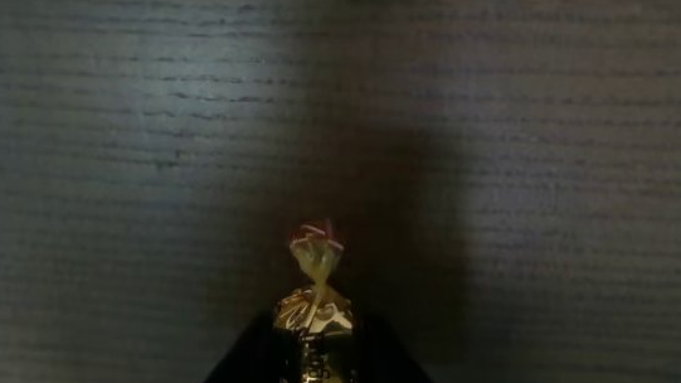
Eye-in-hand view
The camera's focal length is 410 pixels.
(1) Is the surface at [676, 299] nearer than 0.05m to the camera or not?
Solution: No
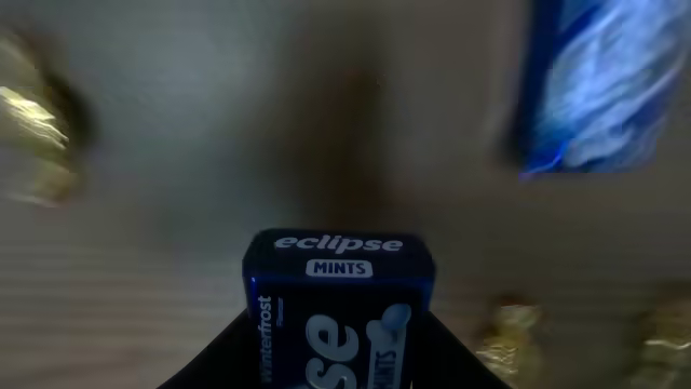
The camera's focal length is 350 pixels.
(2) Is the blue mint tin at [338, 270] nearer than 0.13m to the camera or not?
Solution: Yes
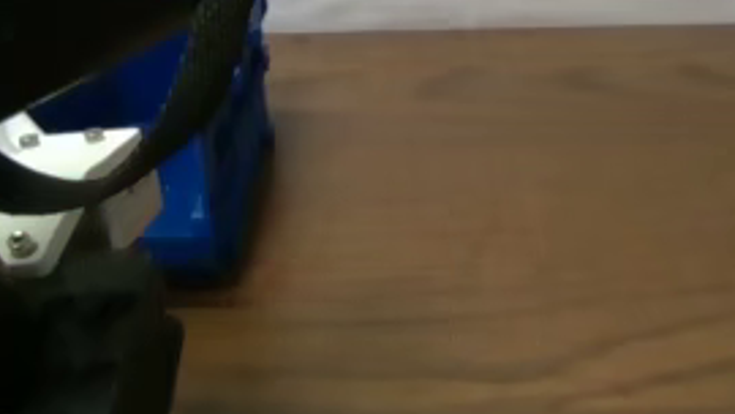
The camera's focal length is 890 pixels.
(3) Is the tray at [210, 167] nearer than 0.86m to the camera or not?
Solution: Yes
